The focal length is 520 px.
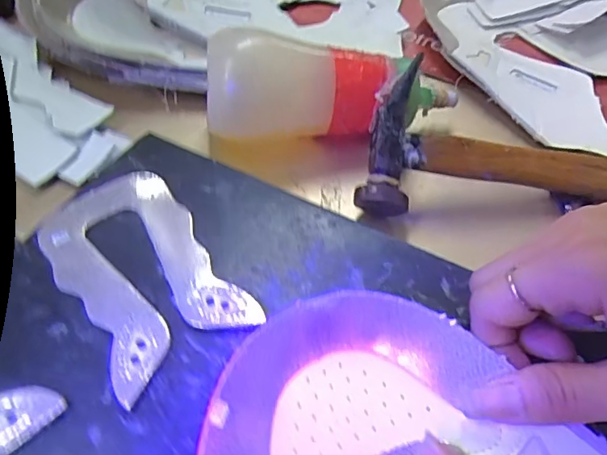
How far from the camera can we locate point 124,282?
0.777 feet

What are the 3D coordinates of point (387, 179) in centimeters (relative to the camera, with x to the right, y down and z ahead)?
(4.4, -2.6, 27.5)

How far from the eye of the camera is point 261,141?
0.315 metres

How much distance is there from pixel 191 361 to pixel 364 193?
12.6cm

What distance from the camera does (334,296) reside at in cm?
21.1

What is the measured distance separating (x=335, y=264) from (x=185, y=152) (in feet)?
0.367

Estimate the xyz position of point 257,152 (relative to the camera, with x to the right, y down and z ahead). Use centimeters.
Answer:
(-2.8, -4.5, 31.4)

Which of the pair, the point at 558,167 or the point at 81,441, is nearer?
the point at 81,441

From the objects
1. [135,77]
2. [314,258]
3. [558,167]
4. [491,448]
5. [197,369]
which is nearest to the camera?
[491,448]

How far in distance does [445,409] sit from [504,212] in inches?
5.69

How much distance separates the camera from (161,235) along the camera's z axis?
25.3cm

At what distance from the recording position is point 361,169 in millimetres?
319

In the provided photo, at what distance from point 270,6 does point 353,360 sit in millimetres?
299

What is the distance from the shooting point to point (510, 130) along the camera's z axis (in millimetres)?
345

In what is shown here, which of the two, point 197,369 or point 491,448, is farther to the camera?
point 197,369

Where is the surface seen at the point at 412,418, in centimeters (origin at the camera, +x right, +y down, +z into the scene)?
(4.2, 7.4, 20.0)

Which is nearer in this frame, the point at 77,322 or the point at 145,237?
the point at 77,322

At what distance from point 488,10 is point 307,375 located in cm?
36.3

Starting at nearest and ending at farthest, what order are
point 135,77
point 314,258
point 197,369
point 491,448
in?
point 491,448
point 197,369
point 314,258
point 135,77

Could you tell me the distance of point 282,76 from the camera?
308 millimetres

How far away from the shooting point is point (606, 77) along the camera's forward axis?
0.380 m

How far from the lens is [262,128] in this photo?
0.313 metres

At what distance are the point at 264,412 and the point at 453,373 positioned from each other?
0.244 ft
